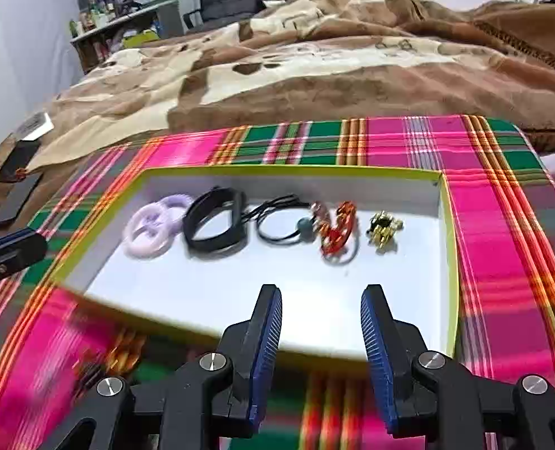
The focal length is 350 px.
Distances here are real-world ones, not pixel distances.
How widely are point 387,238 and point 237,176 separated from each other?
0.14 metres

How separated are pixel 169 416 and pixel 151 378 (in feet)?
0.50

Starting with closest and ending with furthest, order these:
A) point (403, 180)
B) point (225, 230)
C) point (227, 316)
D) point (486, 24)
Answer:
point (227, 316), point (403, 180), point (225, 230), point (486, 24)

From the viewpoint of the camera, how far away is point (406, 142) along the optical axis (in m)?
0.33

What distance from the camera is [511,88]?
505 millimetres

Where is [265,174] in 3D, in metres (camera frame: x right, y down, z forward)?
(-0.011, -0.043, 0.289)

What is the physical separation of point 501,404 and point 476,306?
0.458ft

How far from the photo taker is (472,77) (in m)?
0.56

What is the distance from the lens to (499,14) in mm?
638

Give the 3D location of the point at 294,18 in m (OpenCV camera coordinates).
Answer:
(0.044, -0.768, 1.125)

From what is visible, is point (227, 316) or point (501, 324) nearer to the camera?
point (501, 324)

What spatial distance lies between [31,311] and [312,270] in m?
0.26

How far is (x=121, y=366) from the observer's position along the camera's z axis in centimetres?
20.4

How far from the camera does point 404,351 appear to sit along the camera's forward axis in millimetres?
82

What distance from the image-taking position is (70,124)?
2.498 ft

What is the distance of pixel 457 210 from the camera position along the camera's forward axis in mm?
246

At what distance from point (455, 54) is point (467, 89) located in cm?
27.1

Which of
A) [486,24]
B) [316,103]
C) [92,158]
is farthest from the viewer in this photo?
[486,24]

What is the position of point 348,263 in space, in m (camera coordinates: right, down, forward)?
(0.048, 0.026, 0.231)

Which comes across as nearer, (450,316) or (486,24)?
(450,316)

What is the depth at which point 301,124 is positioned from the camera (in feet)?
1.31

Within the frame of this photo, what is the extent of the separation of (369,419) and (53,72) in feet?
8.18

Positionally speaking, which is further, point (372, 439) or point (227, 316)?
point (227, 316)
